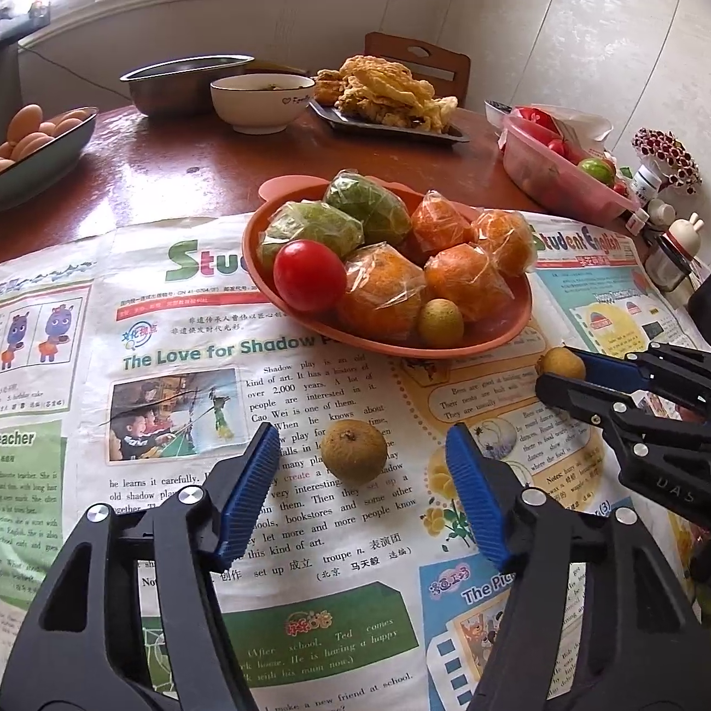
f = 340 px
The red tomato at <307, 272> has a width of 27 mm.
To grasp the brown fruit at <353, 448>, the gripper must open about 24 mm.
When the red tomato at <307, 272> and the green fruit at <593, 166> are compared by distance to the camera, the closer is the red tomato.
